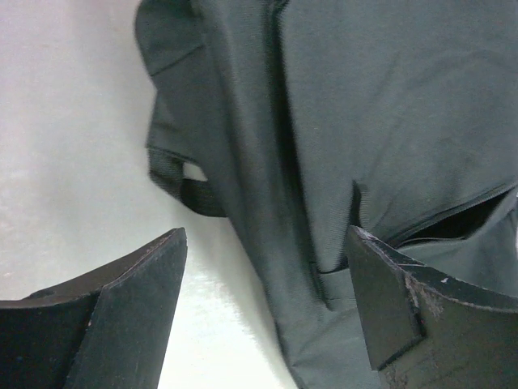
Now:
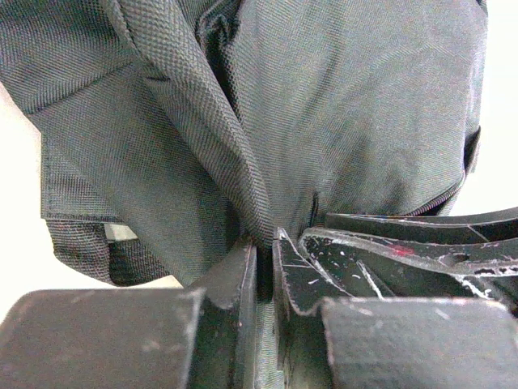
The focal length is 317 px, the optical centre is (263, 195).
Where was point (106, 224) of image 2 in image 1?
[186, 162]
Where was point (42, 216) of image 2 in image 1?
[146, 146]
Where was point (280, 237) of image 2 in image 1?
moved
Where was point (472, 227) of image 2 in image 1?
moved
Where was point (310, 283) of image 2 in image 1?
on the gripper
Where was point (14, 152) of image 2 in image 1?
[138, 108]
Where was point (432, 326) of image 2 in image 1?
on the gripper
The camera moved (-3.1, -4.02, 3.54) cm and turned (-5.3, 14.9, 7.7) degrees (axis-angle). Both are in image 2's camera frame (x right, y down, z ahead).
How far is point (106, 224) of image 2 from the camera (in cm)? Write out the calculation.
Match in image 1: (186, 162)
Lens distortion: small
Corrected for the turn = (186, 162) rotated by (5.3, -14.9, -7.7) degrees = (82, 145)
Shift in y = 145 - 224 = -79 px
Pixels from centre = 145 - 195 = -50 px
Depth = (focal length × move down - pixels from centre × move ahead) / shift = (317 × (-4.02) - (-50) × 3.54) / (-79) = (-1274.34 - (-177)) / (-79) = -1097.34 / (-79) = 13.9 cm
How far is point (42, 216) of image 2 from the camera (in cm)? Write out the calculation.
Match in image 1: (146, 146)
Lens distortion: small
Corrected for the turn = (146, 146) rotated by (5.3, -14.9, -7.7) degrees = (27, 131)
Shift in y = 131 - 216 = -85 px
Pixels from centre = 131 - 195 = -64 px
Depth = (focal length × move down - pixels from centre × move ahead) / shift = (317 × (-4.02) - (-64) × 3.54) / (-85) = (-1274.34 - (-226.56)) / (-85) = -1047.78 / (-85) = 12.3 cm
